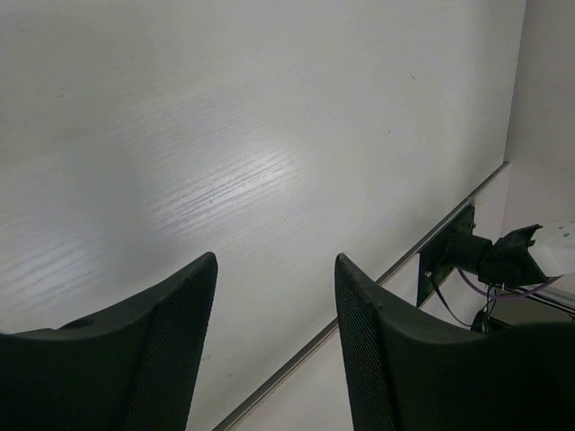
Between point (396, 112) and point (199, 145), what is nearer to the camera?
point (199, 145)

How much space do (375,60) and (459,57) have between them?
0.200 meters

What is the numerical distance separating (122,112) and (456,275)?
2.212 feet

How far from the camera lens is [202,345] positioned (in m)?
0.127

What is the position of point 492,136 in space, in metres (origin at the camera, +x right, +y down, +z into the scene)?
(0.380, -0.152, 0.647)

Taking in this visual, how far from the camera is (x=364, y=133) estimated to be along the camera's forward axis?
372mm

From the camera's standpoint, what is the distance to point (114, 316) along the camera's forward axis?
81 millimetres

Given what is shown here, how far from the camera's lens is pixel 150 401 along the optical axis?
8.0 cm

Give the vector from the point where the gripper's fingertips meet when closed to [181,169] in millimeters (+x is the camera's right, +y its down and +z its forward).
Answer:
(-66, -50, 90)

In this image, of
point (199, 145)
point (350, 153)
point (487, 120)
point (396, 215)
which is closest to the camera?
point (199, 145)

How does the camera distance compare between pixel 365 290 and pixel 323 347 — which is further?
pixel 323 347

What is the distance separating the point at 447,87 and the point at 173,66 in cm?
39.5

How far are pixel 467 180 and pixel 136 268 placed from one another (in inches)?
22.53

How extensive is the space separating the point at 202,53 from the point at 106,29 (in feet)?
0.192

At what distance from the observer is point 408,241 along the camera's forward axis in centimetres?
51.3

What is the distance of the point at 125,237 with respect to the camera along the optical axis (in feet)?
0.737

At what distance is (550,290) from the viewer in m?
0.789

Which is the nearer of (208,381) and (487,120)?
(208,381)

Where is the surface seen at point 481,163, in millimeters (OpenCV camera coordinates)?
(355, -101, 642)

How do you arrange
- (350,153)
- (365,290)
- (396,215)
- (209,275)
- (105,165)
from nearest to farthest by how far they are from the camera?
(365,290), (209,275), (105,165), (350,153), (396,215)

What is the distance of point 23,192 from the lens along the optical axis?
0.182 meters

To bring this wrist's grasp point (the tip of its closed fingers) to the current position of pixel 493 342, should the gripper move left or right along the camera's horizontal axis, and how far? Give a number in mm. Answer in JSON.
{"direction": "right", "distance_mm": 30}

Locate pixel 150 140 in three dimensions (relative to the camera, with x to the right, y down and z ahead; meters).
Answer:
(-0.086, -0.049, 0.220)

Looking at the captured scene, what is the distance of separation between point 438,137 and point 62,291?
47.7 centimetres

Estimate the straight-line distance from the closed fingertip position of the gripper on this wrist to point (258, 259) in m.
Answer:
0.164

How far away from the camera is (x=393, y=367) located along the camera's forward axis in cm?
6.6

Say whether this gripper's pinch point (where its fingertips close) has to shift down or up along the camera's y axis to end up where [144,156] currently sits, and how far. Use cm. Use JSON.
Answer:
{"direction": "up", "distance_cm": 5.6}
